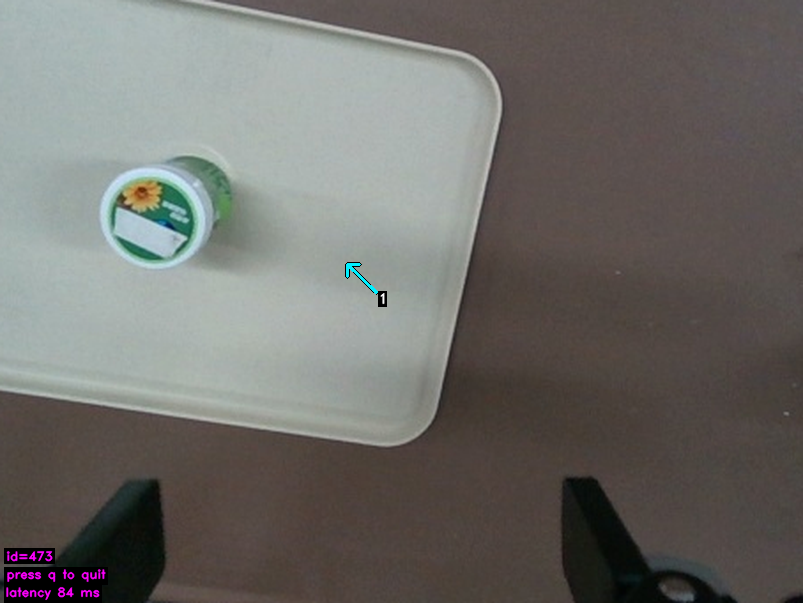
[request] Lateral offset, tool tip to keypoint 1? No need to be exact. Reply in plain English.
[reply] 32 millimetres left, roughly.
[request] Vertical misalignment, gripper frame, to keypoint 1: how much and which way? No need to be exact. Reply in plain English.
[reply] Jog 5 millimetres up.
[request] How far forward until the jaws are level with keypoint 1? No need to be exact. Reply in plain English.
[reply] 299 millimetres in the pointing direction.
